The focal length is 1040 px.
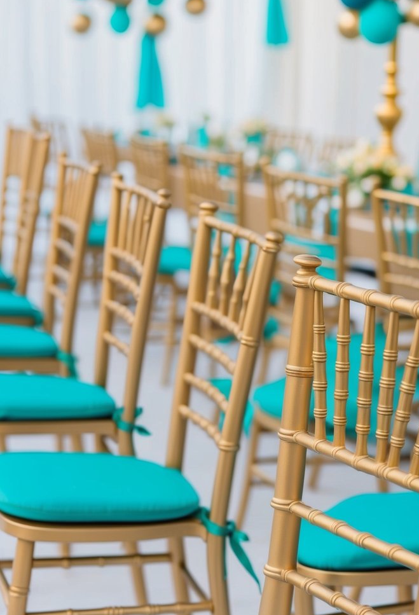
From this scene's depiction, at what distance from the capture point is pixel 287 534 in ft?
3.54

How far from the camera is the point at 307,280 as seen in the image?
3.43 feet

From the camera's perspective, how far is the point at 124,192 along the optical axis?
2217 millimetres

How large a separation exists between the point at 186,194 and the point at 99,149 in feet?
4.30

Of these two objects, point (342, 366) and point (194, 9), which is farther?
point (194, 9)

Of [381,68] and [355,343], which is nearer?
[355,343]

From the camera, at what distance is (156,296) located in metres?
5.63

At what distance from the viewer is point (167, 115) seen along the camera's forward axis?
633cm

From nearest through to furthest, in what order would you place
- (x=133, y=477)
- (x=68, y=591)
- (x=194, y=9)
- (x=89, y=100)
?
1. (x=133, y=477)
2. (x=68, y=591)
3. (x=194, y=9)
4. (x=89, y=100)

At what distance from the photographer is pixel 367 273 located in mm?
4475

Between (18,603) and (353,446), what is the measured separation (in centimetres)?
205

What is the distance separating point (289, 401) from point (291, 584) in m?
0.19

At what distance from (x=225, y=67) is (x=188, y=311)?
6796mm

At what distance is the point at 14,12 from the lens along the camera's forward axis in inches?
289

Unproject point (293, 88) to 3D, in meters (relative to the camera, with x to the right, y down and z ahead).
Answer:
(0.70, -1.83, 8.67)

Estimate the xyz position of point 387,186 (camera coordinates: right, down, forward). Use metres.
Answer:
(0.63, -0.43, 3.67)

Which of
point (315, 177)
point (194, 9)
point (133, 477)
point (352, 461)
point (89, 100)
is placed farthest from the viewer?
point (89, 100)

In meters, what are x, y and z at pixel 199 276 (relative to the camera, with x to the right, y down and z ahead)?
(-0.02, -0.05, 1.75)

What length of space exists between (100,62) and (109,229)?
224 inches

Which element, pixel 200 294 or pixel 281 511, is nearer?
pixel 281 511

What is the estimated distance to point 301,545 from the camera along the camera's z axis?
146 cm

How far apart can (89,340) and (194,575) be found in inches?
92.5

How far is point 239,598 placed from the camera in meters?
2.30
